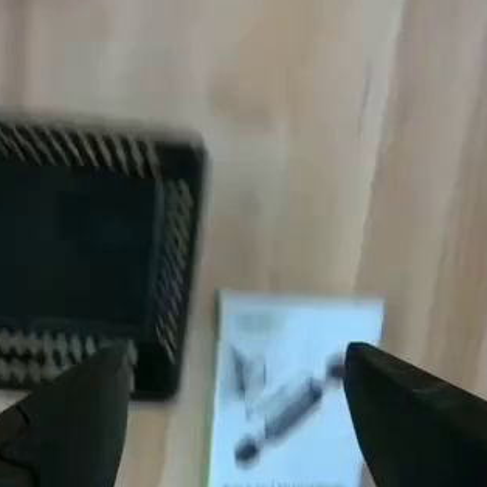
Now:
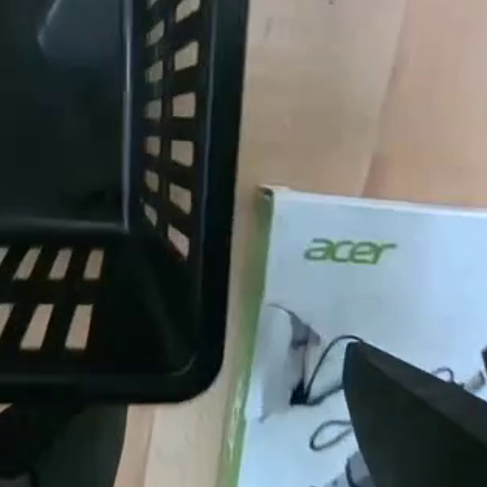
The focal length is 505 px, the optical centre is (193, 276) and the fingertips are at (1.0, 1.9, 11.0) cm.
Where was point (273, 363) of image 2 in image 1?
[226, 375]
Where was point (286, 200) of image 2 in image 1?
[228, 297]
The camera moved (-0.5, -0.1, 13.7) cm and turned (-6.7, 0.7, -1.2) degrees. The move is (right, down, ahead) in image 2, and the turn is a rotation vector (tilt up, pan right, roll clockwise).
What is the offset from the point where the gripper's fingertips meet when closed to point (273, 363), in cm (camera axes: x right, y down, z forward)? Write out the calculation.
Same point in image 1: (226, 375)
Lens distortion: small
Without the rotation = (226, 375) rotated by (6.7, -0.7, 1.2) degrees = (218, 315)
Parallax in x = 218 - 273 = -55 px
Pixels from centre = 218 - 193 = 25 px
Depth = (focal length * move right - pixels from centre * move ahead) / parallax = (505 * (-0.5) - 25 * 13.7) / (-55) = (-252.5 - 342.5) / (-55) = -595 / (-55) = 10.8 cm
Right of the camera = (x - centre x) * depth / focal length = (273 - 193) * 10.8 / 505 = 1.7 cm
Down from the camera = (y - centre y) * depth / focal length = (363 - 276) * 10.8 / 505 = 1.9 cm
Offset = (right, down, depth) - fingertips = (1.7, 1.9, 10.8) - (1.0, 1.9, 11.0) = (0.7, 0.0, -0.2) cm
Would the fingertips close on that exact spot? yes
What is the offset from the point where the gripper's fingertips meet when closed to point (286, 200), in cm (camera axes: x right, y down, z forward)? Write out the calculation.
Same point in image 1: (228, 297)
Lens distortion: small
Without the rotation = (228, 297) rotated by (6.7, -0.7, 1.2) degrees = (222, 239)
Parallax in x = 222 - 286 = -64 px
Pixels from centre = 222 - 193 = 29 px
Depth = (focal length * move right - pixels from centre * move ahead) / parallax = (505 * (-0.5) - 29 * 13.7) / (-64) = (-252.5 - 397.3) / (-64) = -649.8 / (-64) = 10.2 cm
Right of the camera = (x - centre x) * depth / focal length = (286 - 193) * 10.2 / 505 = 1.9 cm
Down from the camera = (y - centre y) * depth / focal length = (200 - 276) * 10.2 / 505 = -1.5 cm
Offset = (right, down, depth) - fingertips = (1.9, -1.5, 10.2) - (1.0, 1.9, 11.0) = (0.9, -3.4, -0.8) cm
Would the fingertips close on that exact spot? no
